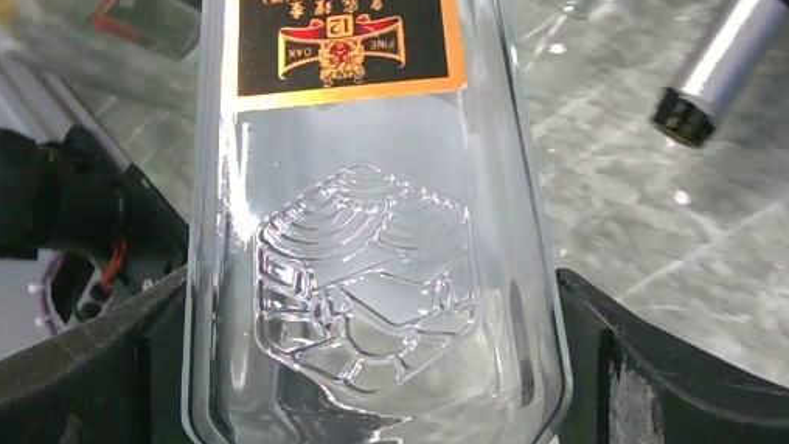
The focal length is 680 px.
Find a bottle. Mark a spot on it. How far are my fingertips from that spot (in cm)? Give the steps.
Where the fingertips would meet: pixel (391, 280), depth ≈ 14.9 cm
Bottle: pixel (375, 388), depth ≈ 10.7 cm
Ahead = object depth - fingertip depth = 10.7 - 14.9 = -4.2 cm
Right of the fingertips ≈ -0.1 cm
Down from the fingertips ≈ 1.2 cm
Distance = √(ahead² + right² + down²) = √((-4.2)² + (-0.1)² + 1.2²) = 4.4 cm
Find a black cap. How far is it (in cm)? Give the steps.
Location: (687, 124)
Edges: (658, 103), (705, 139)
Size in pixels = √((705 - 658)² + (139 - 103)²) = 59 px
Physical size ≈ 2.6 cm
Depth = focal length × physical size / size in pixels = 680 × 2.6 / 59 = 30.0 cm
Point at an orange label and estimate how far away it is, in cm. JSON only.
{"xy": [344, 20], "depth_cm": 12.9}
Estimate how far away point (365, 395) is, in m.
0.11
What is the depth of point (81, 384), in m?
0.08
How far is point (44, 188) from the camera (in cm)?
45.9
